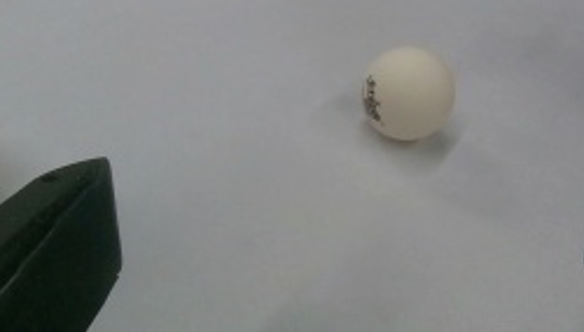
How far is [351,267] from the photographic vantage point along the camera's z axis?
172mm

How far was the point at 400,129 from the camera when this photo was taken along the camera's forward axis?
0.680 feet

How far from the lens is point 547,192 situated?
8.20 inches

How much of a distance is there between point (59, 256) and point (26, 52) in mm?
222

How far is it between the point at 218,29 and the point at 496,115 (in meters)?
0.159

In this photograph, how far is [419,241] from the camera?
0.182m

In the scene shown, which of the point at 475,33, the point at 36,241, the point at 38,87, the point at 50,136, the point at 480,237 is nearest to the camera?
the point at 36,241

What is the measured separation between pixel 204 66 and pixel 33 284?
20.6cm

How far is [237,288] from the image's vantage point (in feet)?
0.532

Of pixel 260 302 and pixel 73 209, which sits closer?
pixel 73 209

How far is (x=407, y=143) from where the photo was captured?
0.224m

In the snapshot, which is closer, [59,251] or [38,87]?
[59,251]

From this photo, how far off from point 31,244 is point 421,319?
126 mm

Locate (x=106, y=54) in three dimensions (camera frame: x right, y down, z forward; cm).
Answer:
(-9.5, -5.7, 25.9)

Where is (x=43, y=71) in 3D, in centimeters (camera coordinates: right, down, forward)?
(-11.9, -4.6, 24.3)

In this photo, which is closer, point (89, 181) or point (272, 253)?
point (89, 181)

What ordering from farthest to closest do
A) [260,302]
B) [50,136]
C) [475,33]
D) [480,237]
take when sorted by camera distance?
1. [475,33]
2. [50,136]
3. [480,237]
4. [260,302]

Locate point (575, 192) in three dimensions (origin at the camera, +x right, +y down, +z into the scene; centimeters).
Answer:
(11.9, 1.1, 21.0)

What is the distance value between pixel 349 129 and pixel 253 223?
0.071 metres

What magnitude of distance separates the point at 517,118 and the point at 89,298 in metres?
0.226

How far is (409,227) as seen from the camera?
0.187m

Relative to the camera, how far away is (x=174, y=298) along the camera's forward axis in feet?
0.517

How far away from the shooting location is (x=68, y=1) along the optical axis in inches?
11.82
